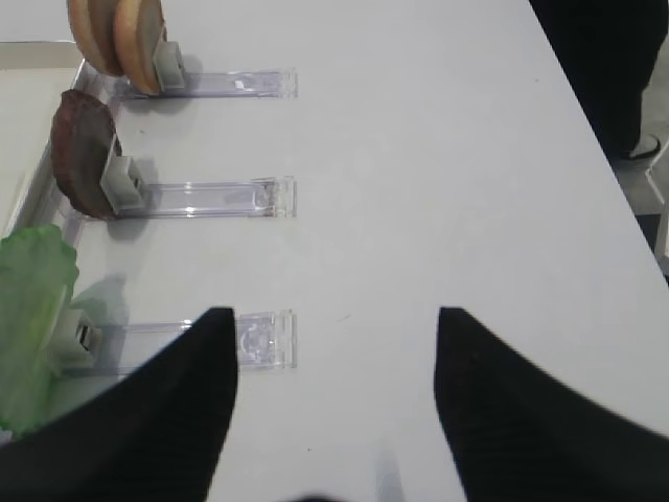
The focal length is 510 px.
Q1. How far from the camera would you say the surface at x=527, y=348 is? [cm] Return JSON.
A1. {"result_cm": 34.2}

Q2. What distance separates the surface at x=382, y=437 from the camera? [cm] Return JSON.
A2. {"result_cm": 30.5}

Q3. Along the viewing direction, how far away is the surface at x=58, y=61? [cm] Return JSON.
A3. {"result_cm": 51.1}

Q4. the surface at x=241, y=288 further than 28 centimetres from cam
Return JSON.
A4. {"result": true}

